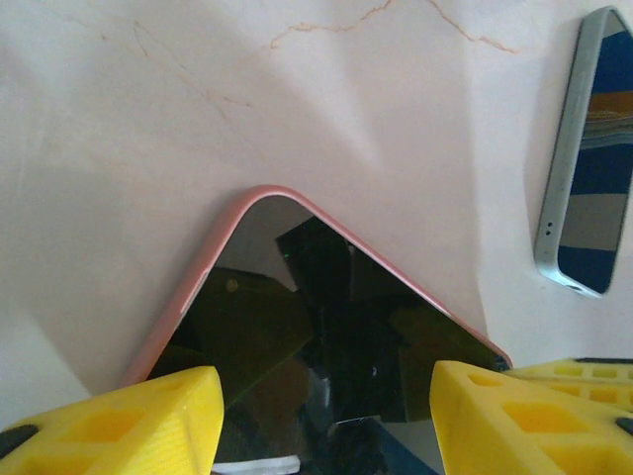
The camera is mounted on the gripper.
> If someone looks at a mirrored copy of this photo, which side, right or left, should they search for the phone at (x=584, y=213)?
Left
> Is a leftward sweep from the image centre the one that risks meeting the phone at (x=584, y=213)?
No
